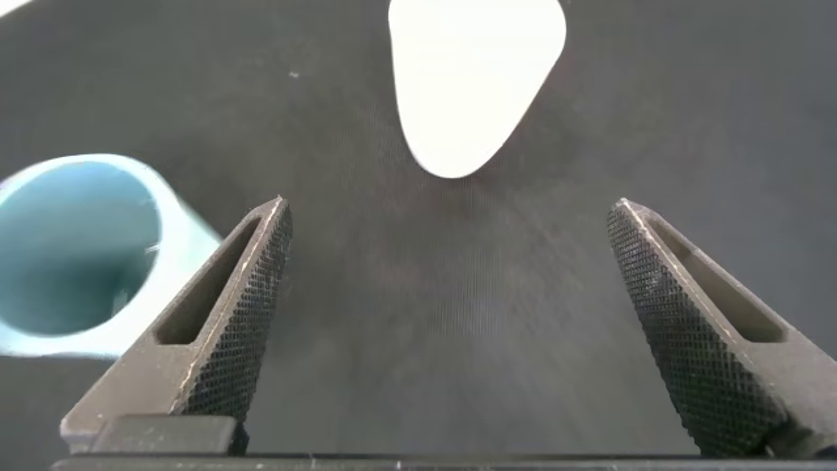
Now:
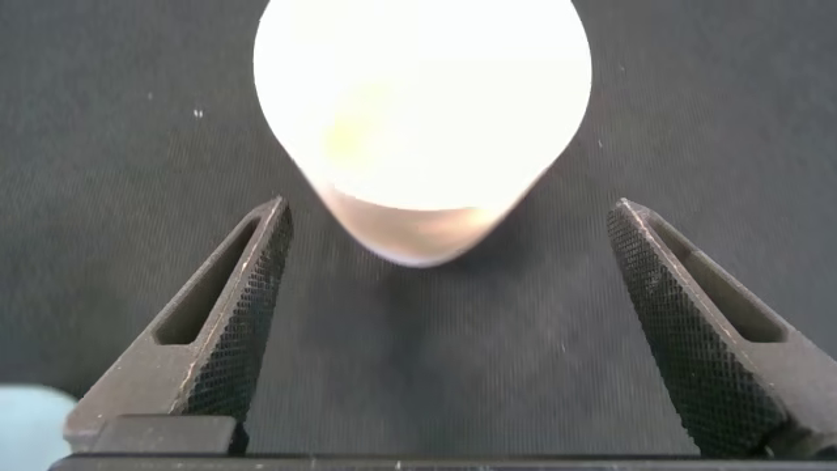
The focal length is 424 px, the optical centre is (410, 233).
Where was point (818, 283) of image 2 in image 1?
[710, 198]
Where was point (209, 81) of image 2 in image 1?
[302, 49]
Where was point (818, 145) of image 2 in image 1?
[716, 113]
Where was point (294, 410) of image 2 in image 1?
[366, 259]
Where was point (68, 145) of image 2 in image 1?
[205, 86]
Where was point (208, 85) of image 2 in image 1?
[301, 51]
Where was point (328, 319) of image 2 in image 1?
[388, 205]
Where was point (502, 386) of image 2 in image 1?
[503, 251]
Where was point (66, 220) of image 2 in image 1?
[206, 135]
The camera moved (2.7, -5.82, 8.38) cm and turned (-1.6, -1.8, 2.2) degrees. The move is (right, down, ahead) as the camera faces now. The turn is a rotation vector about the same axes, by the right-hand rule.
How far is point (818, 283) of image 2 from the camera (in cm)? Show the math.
Same point in image 1: (710, 198)
Lens distortion: small
With the camera's turn undone = (710, 198) rotated by (1.6, 1.8, -2.2) degrees = (730, 173)
Disparity in y = 173 − 283 = -110 px
Pixels from centre = 173 − 233 = -60 px
Depth = (focal length × move down − pixels from centre × move ahead) ÷ disparity = (424 × (-5.82) − (-60) × 8.38) ÷ (-110) = (-2467.68 − (-502.8)) ÷ (-110) = -1964.88 ÷ (-110) = 17.9 cm
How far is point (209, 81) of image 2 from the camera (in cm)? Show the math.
Same point in image 1: (302, 49)
Lens distortion: small
With the camera's turn undone = (302, 49) rotated by (1.6, 1.8, -2.2) degrees = (308, 40)
Disparity in x = 308 − 209 = 99 px
Pixels from centre = 308 − 410 = -102 px
Depth = (focal length × move right − pixels from centre × move ahead) ÷ disparity = (424 × 2.7 − (-102) × 8.38) ÷ 99 = (1144.8 − (-854.76)) ÷ 99 = 1999.56 ÷ 99 = 20.2 cm
